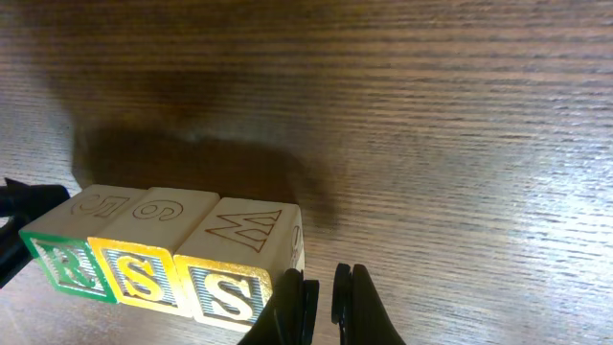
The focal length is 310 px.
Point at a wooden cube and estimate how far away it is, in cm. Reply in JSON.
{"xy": [241, 248], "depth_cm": 8.7}
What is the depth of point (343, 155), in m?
0.093
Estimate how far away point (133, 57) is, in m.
0.096
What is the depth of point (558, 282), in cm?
9.5
